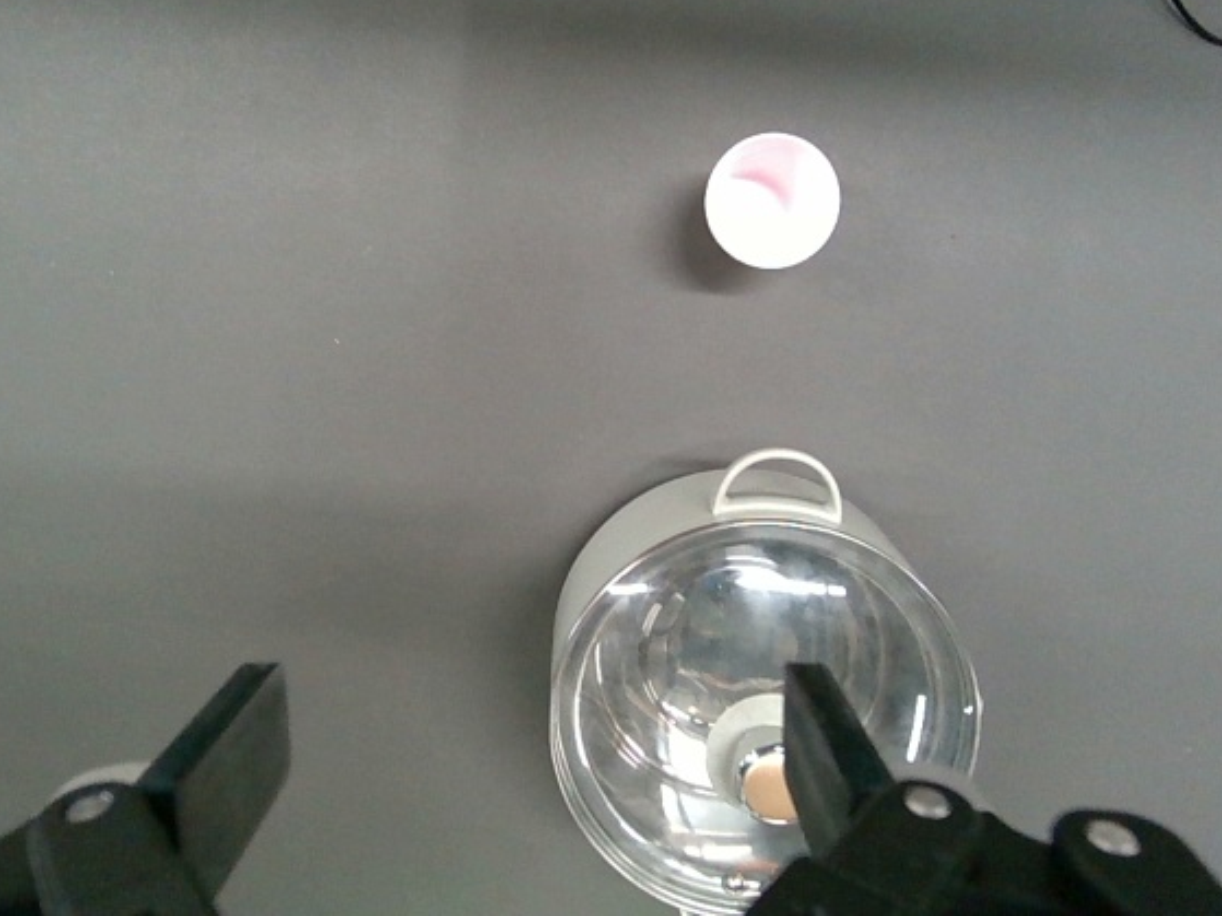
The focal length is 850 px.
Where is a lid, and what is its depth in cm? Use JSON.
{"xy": [667, 680], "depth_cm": 57.4}
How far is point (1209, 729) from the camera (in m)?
0.603
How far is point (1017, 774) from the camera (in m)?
0.613
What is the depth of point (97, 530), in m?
0.608
